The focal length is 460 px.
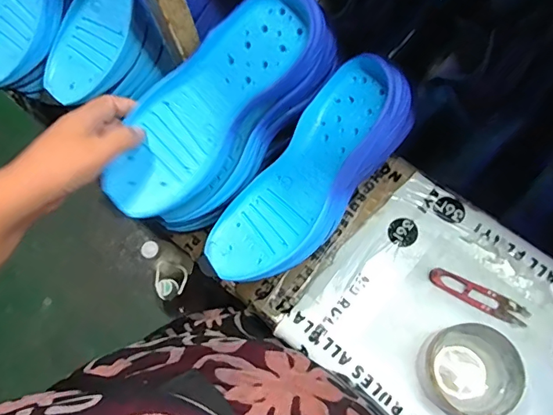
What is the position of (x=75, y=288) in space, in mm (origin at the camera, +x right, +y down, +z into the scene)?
(-541, 217, 1244)

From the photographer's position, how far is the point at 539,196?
55.8 centimetres

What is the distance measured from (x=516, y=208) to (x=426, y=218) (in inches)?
5.58

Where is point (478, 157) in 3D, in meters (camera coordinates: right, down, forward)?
(0.263, -0.065, 0.601)

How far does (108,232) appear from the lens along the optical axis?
49.27 inches

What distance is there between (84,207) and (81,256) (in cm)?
13.3

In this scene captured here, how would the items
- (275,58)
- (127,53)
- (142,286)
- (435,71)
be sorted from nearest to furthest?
(275,58) → (127,53) → (435,71) → (142,286)

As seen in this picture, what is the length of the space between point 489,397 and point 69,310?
1.102m

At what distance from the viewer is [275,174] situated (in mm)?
456

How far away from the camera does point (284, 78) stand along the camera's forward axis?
402 mm

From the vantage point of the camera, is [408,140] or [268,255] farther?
[408,140]

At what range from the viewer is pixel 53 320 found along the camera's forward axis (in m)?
1.222

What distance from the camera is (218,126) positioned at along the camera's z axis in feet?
1.395

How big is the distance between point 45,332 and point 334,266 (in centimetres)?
101.2

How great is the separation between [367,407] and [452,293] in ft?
0.579

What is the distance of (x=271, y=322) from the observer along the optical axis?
19.56 inches

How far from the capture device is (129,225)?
4.097ft

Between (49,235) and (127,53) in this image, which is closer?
(127,53)

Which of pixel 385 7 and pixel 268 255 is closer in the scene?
pixel 268 255

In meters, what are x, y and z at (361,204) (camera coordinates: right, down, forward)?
(0.098, -0.003, 0.533)

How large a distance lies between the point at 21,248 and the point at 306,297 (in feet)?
3.462

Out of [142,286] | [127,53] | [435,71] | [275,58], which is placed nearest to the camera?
[275,58]

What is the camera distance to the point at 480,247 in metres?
0.497
